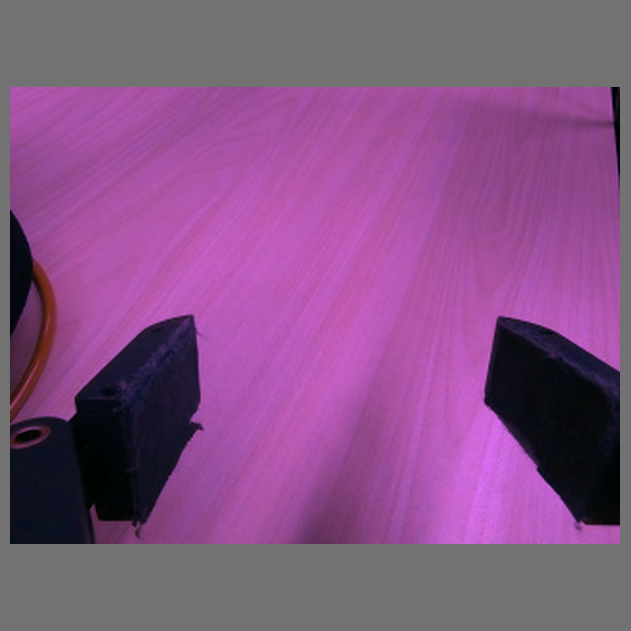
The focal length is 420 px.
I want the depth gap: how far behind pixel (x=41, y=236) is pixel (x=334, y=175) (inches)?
1.9 inches
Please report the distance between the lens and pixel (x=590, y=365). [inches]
3.0 inches
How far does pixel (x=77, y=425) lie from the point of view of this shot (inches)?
2.6 inches
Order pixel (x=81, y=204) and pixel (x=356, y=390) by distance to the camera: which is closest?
pixel (x=356, y=390)
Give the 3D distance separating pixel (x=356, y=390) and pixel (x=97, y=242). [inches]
6.0 inches
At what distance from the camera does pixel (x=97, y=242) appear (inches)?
8.4 inches
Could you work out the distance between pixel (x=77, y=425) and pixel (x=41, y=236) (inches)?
7.5 inches
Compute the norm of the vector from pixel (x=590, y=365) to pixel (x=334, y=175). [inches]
8.4 inches
